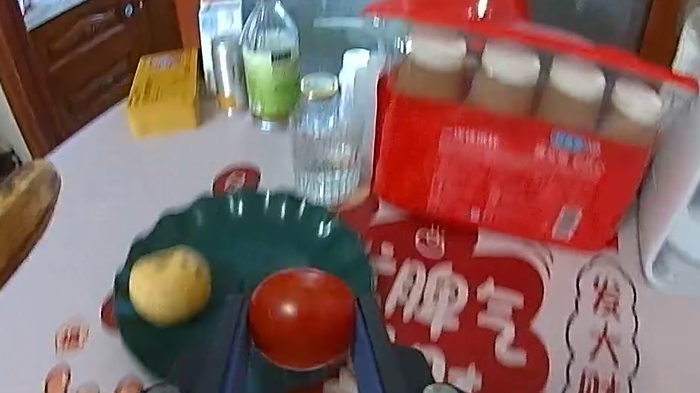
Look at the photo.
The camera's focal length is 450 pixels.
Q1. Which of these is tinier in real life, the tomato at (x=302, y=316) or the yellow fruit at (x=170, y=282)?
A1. tomato

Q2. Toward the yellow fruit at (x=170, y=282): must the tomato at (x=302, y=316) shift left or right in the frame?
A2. left

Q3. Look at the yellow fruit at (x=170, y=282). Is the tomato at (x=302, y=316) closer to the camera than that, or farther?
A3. closer

